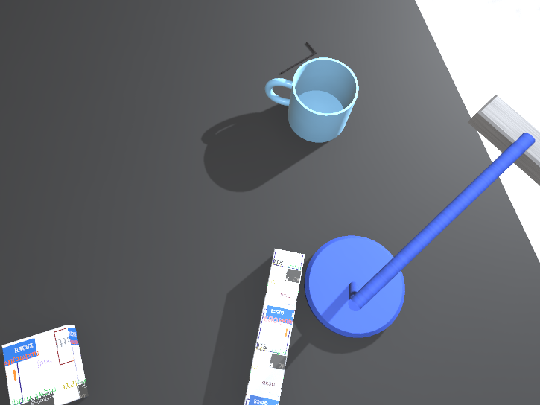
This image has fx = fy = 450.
the mug at (319, 94) camera depth: 67.1cm.
estimated depth of the box at (273, 335): 52.8cm.
the spot at (392, 300) camera range: 57.0cm.
nearest pick (the spot at (451, 9), the spot at (315, 79)): The spot at (315, 79).
straight-line distance the spot at (451, 9) to the mug at (319, 94): 129.8cm.
estimated depth of the spot at (528, 112): 155.3cm.
lens-to-spot at (396, 291) distance: 57.4cm.
